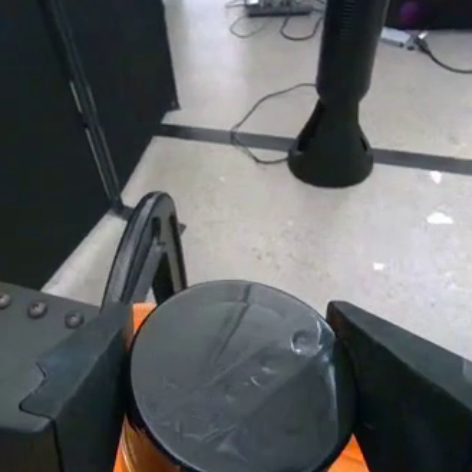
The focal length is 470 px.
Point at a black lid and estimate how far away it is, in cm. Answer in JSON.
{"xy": [241, 372], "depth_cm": 9.1}
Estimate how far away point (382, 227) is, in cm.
126.3
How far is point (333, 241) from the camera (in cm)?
125.3
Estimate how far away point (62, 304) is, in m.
0.217
